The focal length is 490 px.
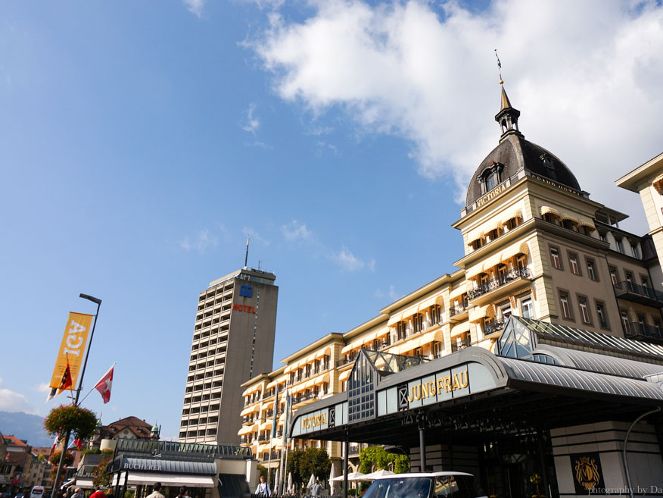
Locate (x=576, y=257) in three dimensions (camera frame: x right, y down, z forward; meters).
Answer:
(16.62, 0.57, 33.25)

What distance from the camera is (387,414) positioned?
63.4 feet

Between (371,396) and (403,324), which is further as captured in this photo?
(403,324)

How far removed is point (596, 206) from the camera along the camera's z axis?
3712 cm

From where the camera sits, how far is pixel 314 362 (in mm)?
59938

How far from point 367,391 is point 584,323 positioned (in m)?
17.1

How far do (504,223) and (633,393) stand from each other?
20.9 meters

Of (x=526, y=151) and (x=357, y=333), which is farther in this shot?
(x=357, y=333)

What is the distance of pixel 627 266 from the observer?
36664mm

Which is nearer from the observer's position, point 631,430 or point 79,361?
point 631,430

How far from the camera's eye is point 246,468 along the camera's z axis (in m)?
40.5

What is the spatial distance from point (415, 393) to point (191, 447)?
31634mm

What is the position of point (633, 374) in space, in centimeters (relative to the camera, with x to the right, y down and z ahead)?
(1184, 493, 1922)

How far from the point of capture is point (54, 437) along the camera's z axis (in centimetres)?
2209

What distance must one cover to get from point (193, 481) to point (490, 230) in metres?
27.3

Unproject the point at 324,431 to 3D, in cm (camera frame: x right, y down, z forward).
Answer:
(-35, 923, 2493)

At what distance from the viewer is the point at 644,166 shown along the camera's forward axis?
90.8ft

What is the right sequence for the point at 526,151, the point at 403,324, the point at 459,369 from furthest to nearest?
the point at 403,324, the point at 526,151, the point at 459,369

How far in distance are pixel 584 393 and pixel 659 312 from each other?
91.0 ft

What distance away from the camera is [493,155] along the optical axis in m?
39.6

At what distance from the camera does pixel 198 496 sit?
37.9m

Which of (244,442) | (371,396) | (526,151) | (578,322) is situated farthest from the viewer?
(244,442)

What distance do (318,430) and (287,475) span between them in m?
25.7
